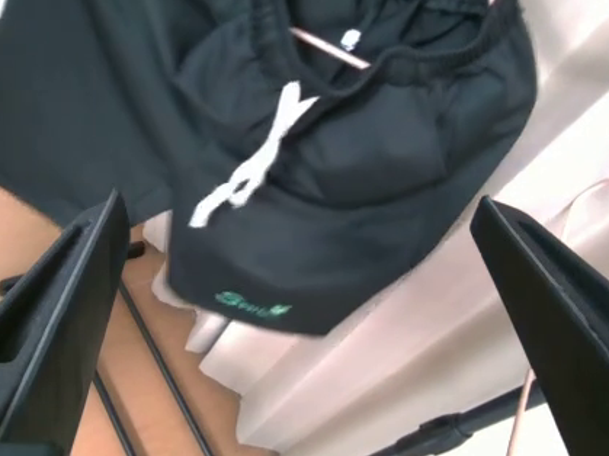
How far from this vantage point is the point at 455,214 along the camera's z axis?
596mm

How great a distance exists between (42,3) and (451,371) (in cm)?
71.1

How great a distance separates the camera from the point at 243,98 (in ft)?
1.521

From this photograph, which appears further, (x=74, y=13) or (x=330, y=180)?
(x=330, y=180)

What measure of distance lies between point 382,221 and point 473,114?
0.175 meters

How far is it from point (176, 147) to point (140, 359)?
2.832ft

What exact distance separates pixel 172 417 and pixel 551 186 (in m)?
1.011

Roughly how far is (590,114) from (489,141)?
0.097m

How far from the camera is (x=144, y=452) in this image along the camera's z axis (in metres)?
1.072

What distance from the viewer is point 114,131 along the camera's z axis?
0.511 m

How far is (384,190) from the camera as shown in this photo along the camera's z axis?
0.543 m

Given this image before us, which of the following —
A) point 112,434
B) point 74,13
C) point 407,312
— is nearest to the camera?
point 74,13

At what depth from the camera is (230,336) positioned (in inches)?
42.82

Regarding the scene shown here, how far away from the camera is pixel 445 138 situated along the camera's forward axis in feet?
1.682

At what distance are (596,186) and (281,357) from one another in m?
0.759

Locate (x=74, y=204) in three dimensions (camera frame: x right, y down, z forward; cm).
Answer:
(-28.7, -3.0, 56.2)

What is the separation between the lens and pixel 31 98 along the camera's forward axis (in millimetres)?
475

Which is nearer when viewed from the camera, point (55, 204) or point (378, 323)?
point (55, 204)

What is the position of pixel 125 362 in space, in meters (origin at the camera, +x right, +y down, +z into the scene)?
(-0.467, 0.351, 1.176)

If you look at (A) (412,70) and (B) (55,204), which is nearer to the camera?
(A) (412,70)

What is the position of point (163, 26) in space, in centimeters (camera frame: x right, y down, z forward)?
(-13.1, -18.5, 42.4)

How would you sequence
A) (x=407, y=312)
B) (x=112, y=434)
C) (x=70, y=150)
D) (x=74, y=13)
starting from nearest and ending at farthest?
(x=74, y=13) → (x=70, y=150) → (x=407, y=312) → (x=112, y=434)

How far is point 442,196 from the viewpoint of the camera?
58.9 centimetres
